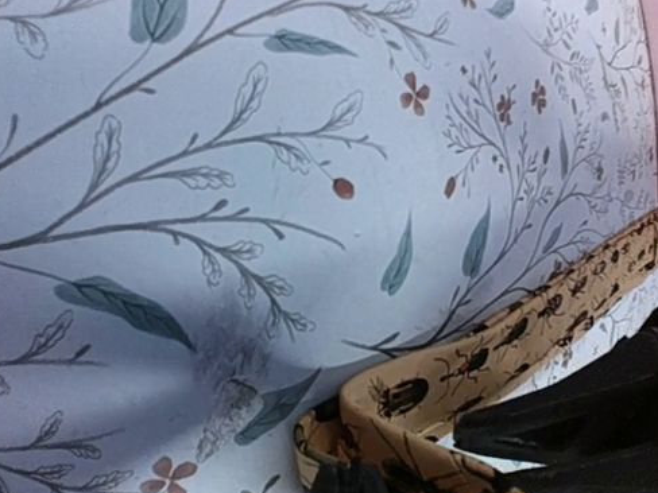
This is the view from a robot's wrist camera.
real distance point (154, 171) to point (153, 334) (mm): 36
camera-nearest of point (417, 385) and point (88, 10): point (88, 10)
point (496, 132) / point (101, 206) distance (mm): 148
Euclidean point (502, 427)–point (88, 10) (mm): 161
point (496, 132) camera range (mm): 173
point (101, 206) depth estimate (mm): 86
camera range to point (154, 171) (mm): 92
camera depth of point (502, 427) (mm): 134
